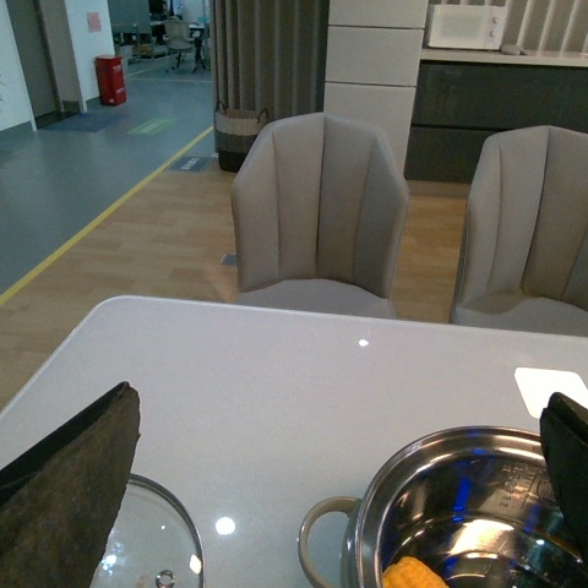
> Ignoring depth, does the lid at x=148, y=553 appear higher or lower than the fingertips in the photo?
Lower
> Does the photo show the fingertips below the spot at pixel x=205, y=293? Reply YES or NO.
YES
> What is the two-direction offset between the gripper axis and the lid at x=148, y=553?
Left: 14.1 centimetres, then down: 35.6 centimetres
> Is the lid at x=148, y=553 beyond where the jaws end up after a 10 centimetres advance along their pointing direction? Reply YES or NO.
YES
